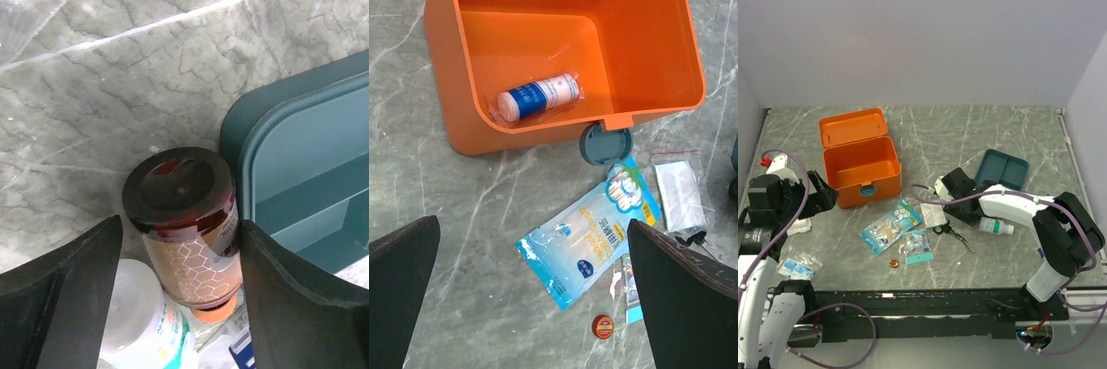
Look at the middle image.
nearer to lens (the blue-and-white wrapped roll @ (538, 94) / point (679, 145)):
the blue-and-white wrapped roll @ (538, 94)
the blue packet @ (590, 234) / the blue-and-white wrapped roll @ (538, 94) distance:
6.3 inches
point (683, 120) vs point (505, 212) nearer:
point (505, 212)
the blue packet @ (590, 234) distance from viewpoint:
14.5 inches
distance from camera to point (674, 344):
3.8 inches
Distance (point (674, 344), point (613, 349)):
12.9 inches
